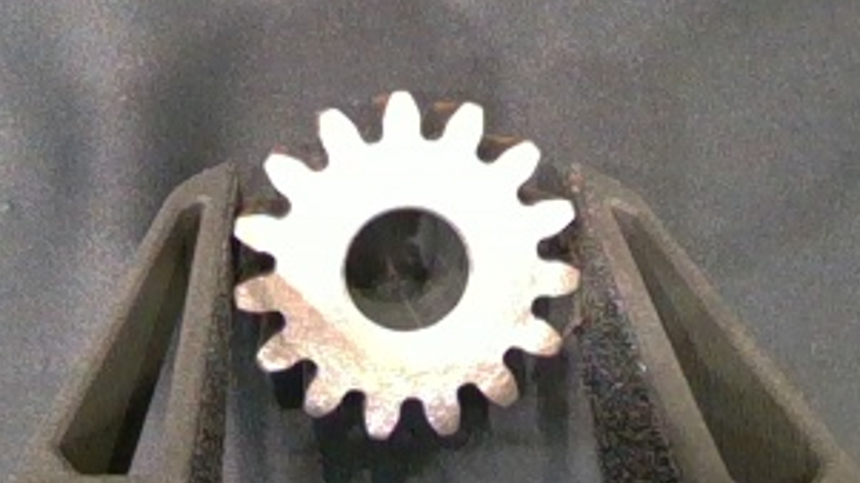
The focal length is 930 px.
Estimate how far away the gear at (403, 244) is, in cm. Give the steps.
Physical size ≈ 3.8 cm
Edges: (391, 98), (416, 398)
Size in the image = √((416 − 391)² + (398 − 98)²) = 301 px
Depth = focal length × physical size ÷ size in the image = 930 × 3.8 ÷ 301 = 11.7 cm
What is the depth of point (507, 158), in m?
0.12
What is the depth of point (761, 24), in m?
0.13
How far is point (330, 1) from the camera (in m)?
0.13
